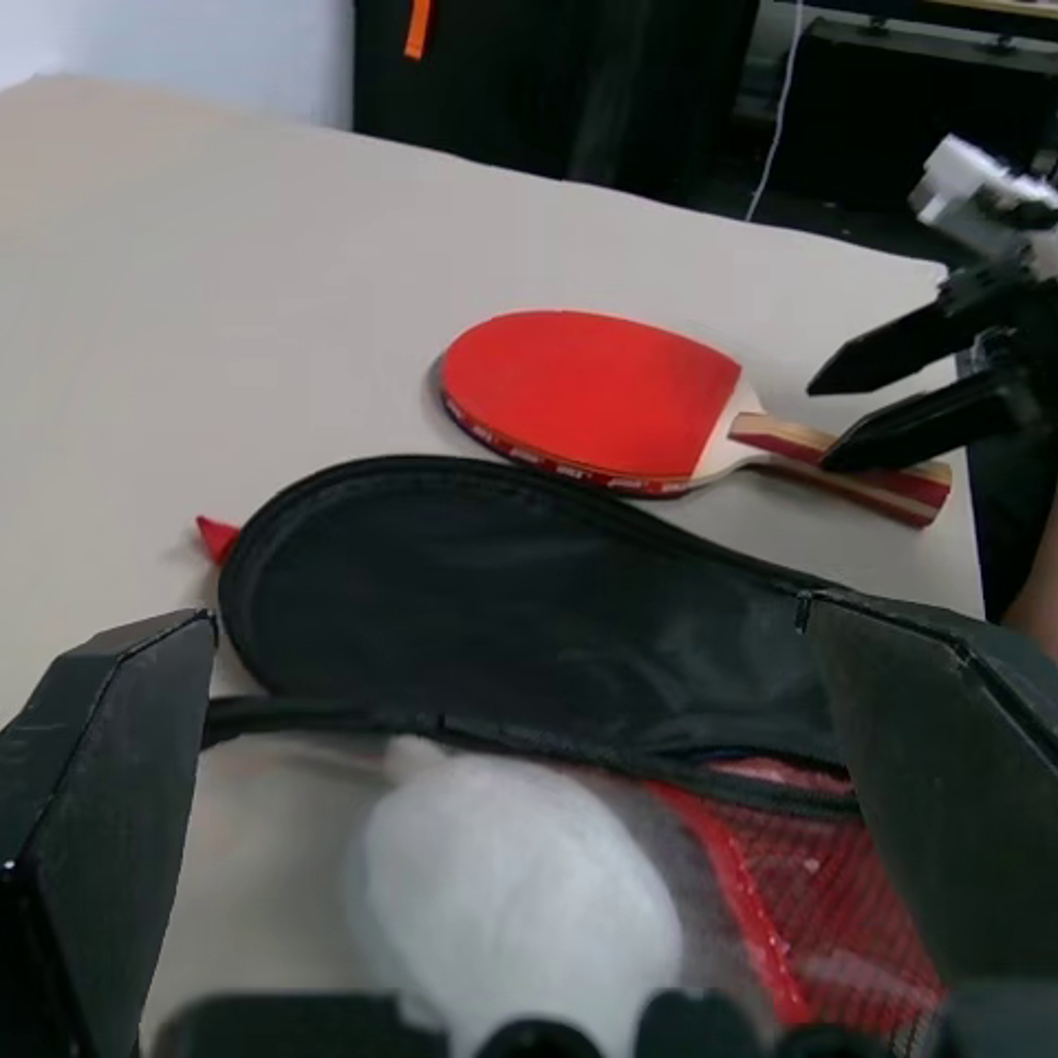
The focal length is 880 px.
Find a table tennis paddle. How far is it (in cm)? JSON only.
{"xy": [609, 402], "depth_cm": 38.5}
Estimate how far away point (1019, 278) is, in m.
0.301
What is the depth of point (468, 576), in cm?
30.6
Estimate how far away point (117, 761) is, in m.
0.073
